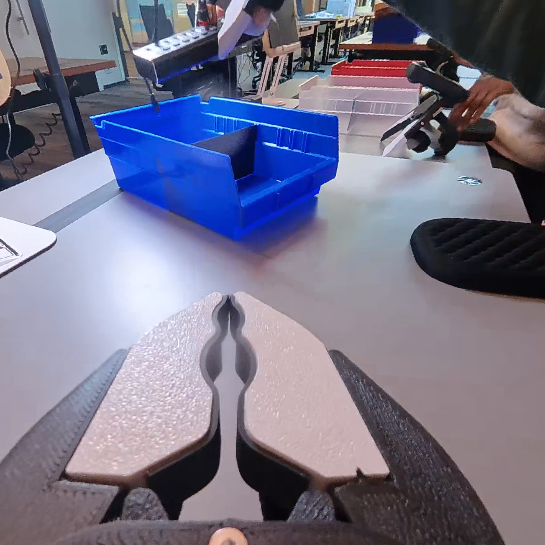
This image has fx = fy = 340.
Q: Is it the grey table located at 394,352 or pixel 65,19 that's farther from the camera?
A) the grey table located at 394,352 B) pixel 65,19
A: B)
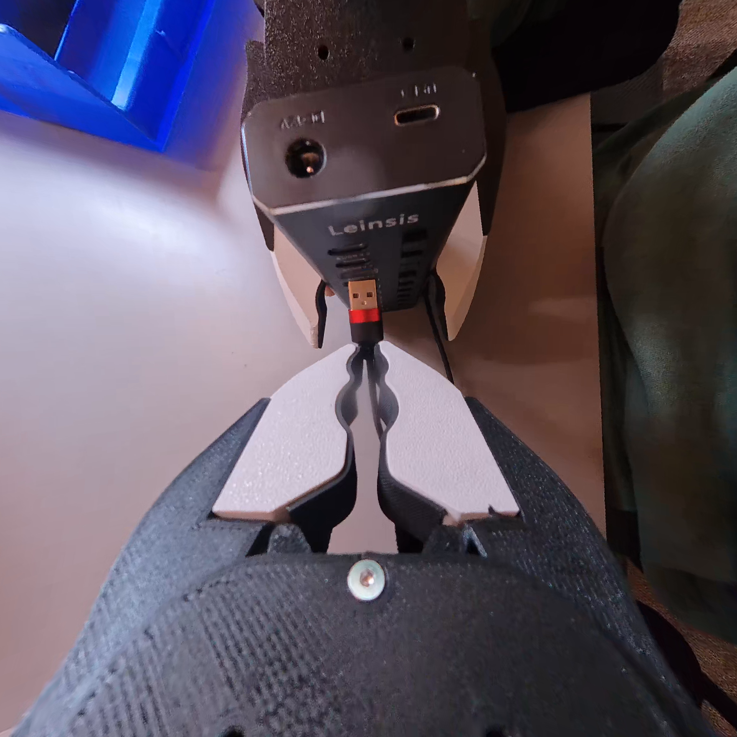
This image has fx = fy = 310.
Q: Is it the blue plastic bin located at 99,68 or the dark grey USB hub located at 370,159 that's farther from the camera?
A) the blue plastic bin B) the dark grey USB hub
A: A)
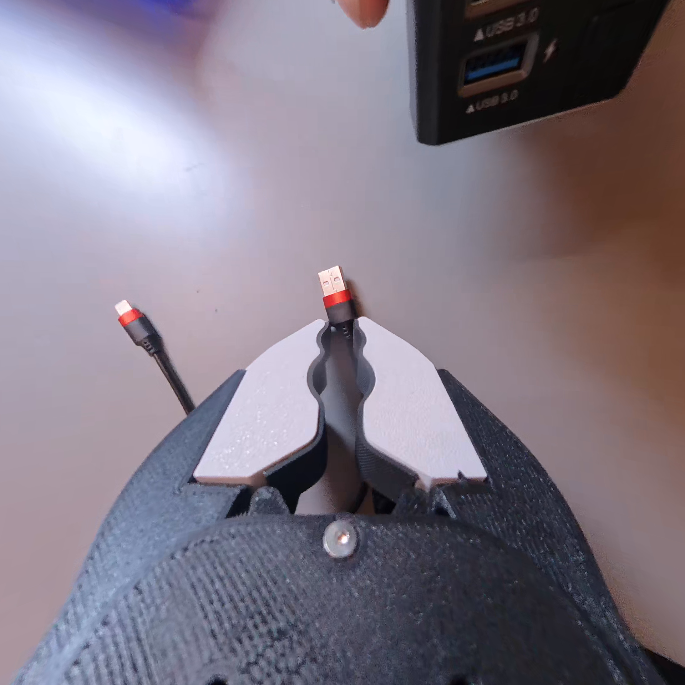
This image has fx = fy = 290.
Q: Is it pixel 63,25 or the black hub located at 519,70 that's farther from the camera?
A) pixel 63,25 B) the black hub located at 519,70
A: A)
